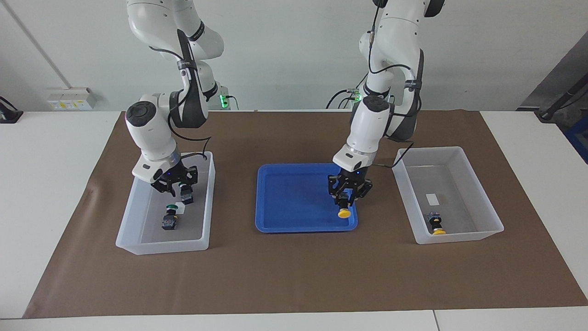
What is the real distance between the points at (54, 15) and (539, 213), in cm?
235.8
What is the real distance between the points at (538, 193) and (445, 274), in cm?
52.7
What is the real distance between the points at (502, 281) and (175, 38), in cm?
115.5
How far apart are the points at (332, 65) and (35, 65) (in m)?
1.785
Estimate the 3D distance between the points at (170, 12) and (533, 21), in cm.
195.6
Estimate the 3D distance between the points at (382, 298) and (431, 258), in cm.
21.0
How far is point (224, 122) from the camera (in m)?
1.204
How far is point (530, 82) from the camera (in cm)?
197.1
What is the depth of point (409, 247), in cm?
89.9
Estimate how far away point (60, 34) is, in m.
1.545
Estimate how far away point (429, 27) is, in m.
1.621
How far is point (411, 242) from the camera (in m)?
0.906
